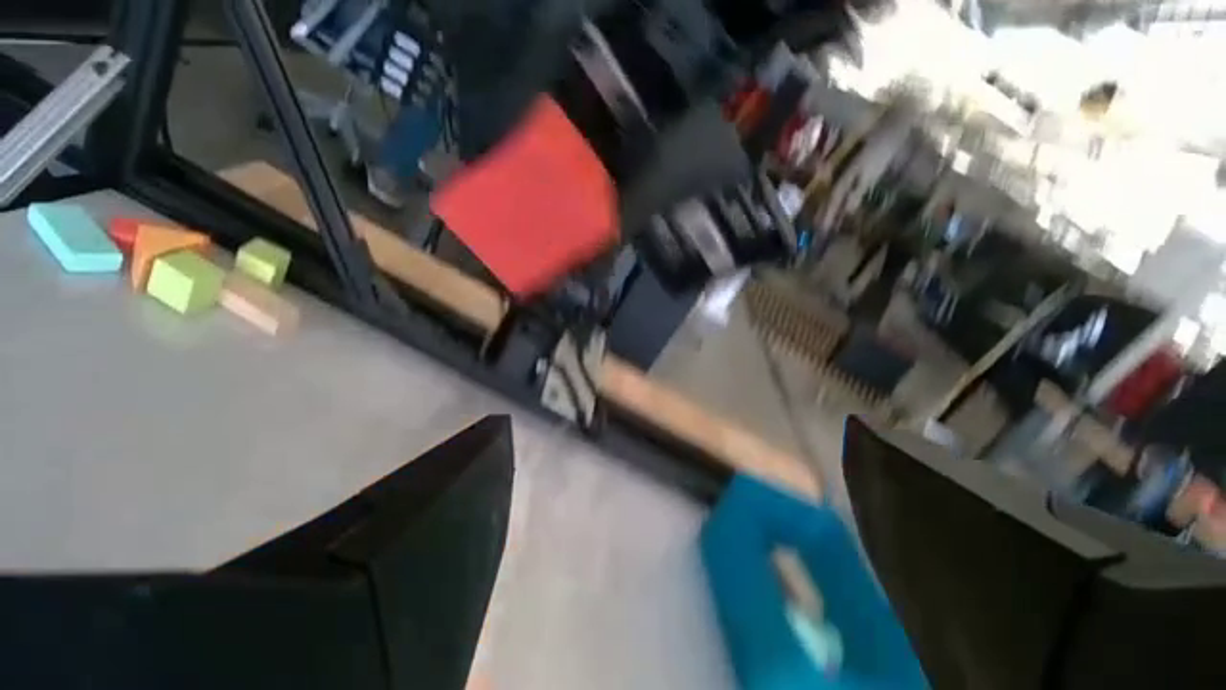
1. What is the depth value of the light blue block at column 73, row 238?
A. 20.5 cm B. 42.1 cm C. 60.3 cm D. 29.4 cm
B. 42.1 cm
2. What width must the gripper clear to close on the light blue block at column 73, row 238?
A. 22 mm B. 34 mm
B. 34 mm
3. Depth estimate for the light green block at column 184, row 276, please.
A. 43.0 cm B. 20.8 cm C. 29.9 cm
A. 43.0 cm
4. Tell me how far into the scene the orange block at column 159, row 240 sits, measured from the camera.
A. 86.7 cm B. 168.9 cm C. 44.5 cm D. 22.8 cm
C. 44.5 cm
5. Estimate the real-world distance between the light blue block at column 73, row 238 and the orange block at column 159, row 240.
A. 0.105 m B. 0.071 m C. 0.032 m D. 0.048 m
D. 0.048 m
